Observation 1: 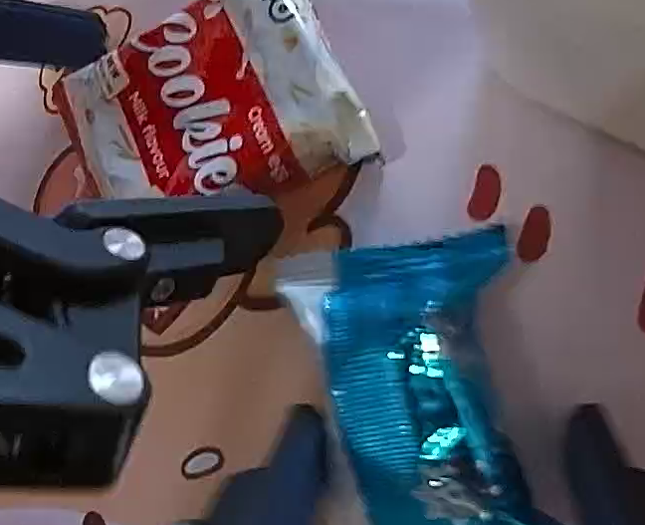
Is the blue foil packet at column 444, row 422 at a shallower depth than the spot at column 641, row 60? No.
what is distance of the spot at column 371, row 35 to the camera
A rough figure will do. That's 6 inches.
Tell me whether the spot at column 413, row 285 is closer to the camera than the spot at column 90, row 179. Yes.
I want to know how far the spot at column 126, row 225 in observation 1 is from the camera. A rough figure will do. 4 inches from the camera.
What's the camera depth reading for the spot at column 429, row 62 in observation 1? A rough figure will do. It's about 6 inches away.
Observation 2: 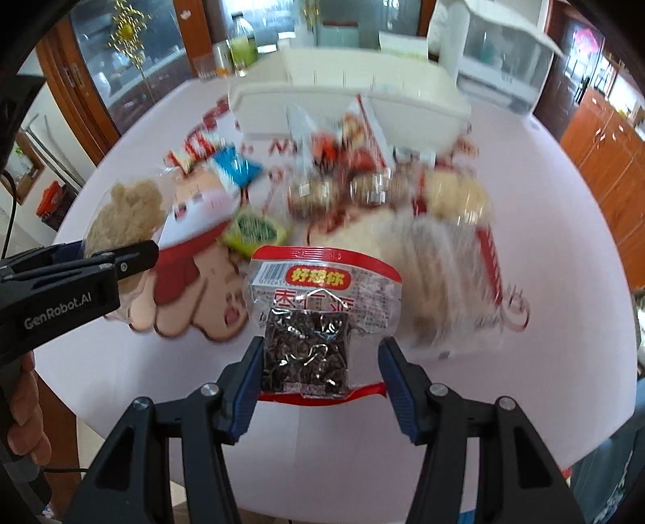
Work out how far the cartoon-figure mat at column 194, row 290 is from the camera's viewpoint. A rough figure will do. Approximately 8 inches.
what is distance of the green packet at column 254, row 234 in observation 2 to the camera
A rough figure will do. 8 inches from the camera.
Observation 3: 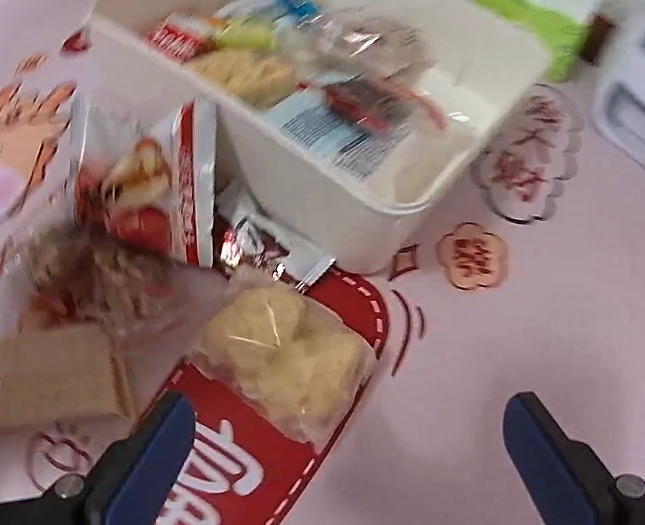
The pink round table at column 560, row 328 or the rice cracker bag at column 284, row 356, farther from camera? The pink round table.
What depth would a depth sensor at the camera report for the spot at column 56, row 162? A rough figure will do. The depth is 11 inches.
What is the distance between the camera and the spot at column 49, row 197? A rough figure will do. The depth is 11 inches.
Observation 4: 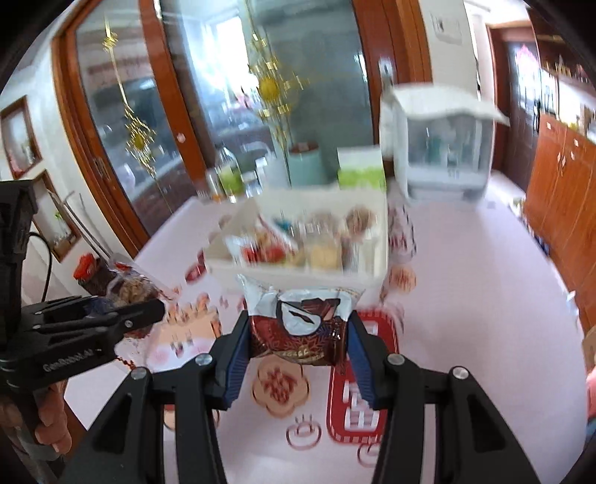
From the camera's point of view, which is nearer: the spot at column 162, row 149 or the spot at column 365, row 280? I'd say the spot at column 365, row 280.
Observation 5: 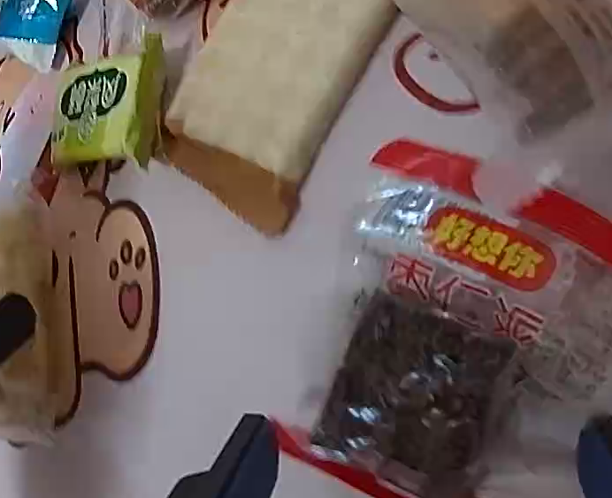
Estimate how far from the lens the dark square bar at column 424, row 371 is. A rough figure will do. Close to 4 inches.
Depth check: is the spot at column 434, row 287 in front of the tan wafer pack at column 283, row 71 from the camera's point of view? Yes.
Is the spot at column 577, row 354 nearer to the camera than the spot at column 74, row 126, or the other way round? The spot at column 577, row 354 is closer to the camera.
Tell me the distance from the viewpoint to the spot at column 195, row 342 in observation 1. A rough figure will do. Looks like 6 inches.
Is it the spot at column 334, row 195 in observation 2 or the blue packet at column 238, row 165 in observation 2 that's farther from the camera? Probably the blue packet at column 238, row 165 in observation 2.
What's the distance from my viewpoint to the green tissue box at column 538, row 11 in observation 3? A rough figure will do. Maybe 15 inches.
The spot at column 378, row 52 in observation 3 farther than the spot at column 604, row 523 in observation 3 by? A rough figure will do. Depth difference is 9 inches.
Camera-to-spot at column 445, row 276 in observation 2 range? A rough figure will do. The depth is 6 inches.
